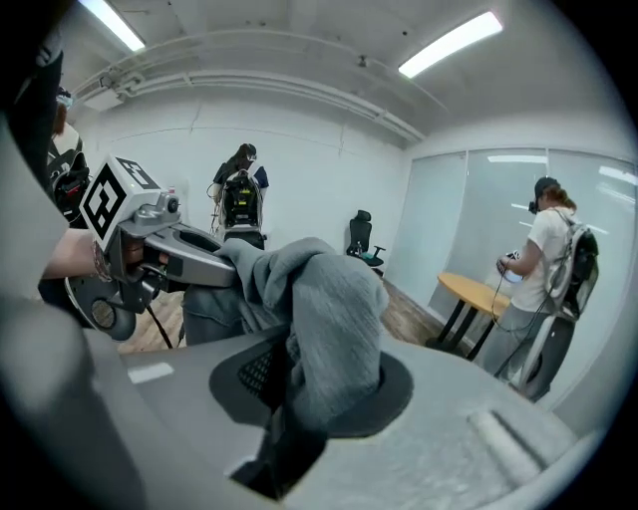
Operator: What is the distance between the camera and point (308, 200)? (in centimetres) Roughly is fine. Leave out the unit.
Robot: 228
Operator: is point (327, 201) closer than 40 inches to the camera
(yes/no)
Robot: No
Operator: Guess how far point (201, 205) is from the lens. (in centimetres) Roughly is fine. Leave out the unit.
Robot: 190
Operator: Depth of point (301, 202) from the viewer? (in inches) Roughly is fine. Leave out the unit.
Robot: 89
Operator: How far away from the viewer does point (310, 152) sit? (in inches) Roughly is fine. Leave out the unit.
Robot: 81
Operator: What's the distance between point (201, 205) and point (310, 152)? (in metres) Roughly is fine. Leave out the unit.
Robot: 1.84
